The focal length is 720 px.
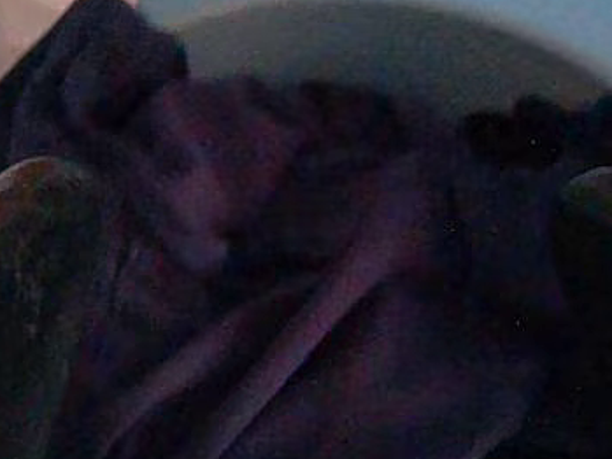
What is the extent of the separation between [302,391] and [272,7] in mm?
276

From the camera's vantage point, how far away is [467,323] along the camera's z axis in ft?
0.992

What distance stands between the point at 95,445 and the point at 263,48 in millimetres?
296

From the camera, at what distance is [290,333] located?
24.2 cm

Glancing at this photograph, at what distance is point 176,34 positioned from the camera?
40.6 cm

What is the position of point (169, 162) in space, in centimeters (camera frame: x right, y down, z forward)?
(-5.5, -2.7, 27.8)

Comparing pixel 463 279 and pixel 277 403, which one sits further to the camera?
pixel 463 279

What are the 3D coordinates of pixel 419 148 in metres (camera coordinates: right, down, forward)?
(0.062, -0.045, 0.384)

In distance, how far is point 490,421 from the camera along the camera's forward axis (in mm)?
250

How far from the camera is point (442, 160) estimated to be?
1.258 ft

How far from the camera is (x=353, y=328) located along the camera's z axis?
0.257m

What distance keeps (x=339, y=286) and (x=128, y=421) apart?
0.284ft

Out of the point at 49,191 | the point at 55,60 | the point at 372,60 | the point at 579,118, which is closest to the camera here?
the point at 49,191

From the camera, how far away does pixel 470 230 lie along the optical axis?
352 millimetres

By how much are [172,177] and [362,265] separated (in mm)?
80

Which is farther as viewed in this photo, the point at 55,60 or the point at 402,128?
the point at 402,128

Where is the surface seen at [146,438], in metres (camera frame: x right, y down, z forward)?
(-0.048, 0.062, 0.214)

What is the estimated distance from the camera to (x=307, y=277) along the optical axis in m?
0.270

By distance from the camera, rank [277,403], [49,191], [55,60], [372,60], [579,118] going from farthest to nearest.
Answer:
[372,60], [579,118], [55,60], [277,403], [49,191]

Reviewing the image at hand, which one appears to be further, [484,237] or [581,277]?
[484,237]

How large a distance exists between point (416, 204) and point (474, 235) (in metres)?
0.036

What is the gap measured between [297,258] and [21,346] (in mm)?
213

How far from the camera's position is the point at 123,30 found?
0.337m
